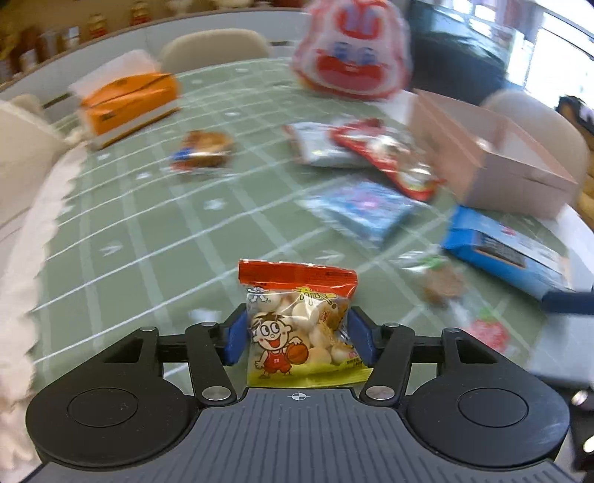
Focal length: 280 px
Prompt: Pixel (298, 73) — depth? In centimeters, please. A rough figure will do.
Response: 42

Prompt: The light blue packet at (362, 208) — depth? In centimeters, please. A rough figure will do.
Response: 22

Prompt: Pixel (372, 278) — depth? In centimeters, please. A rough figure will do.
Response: 19

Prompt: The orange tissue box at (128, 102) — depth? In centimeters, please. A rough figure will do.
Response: 31

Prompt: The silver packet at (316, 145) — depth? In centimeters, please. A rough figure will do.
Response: 28

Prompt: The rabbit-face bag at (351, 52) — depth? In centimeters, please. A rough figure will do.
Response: 38

